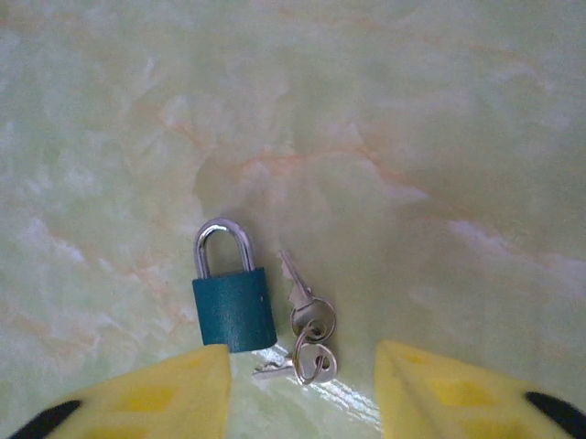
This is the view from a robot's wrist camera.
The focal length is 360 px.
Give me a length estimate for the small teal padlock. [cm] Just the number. 4
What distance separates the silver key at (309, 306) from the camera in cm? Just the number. 11
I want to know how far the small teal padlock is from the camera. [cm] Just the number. 11
